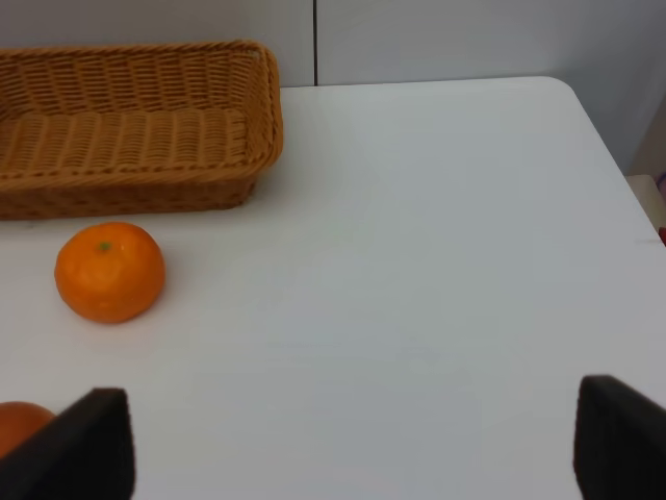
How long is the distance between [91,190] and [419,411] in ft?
0.97

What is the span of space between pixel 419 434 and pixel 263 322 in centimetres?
13.7

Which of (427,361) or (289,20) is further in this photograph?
(289,20)

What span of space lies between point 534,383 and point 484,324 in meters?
0.06

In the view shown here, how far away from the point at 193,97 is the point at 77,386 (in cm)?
31.5

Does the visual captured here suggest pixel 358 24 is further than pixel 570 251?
Yes

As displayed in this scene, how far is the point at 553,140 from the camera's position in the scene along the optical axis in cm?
61.7

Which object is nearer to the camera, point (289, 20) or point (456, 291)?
point (456, 291)

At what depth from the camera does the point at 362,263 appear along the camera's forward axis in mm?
504

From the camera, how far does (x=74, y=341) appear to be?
449mm

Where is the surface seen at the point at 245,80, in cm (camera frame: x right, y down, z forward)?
(-8.7, -16.5, 61.5)

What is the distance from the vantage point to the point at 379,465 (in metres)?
0.39

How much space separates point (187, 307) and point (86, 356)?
75 mm

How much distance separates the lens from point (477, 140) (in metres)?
0.61

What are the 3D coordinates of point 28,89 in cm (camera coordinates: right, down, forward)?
(-28.6, -15.1, 59.7)

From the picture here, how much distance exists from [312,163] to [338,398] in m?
0.25

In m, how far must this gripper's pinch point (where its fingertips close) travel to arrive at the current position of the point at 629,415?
0.05

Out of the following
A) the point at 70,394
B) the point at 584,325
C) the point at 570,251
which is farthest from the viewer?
the point at 570,251

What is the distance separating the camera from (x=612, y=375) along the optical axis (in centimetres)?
43.6

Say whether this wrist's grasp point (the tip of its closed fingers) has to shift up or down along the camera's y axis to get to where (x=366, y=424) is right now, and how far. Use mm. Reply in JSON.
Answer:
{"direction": "down", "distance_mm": 81}

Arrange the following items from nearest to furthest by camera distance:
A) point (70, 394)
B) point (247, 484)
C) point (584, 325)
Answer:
point (247, 484) < point (70, 394) < point (584, 325)

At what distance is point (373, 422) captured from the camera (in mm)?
409

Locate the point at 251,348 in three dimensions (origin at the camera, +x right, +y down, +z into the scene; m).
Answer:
(-0.059, 0.068, 0.446)

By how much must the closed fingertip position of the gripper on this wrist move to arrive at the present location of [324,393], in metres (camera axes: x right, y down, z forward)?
(-0.010, 0.065, 0.303)

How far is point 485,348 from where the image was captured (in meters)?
0.45

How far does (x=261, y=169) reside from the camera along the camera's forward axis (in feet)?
1.62

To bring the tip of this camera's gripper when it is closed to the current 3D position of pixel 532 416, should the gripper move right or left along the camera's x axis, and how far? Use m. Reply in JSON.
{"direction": "right", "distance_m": 0.125}
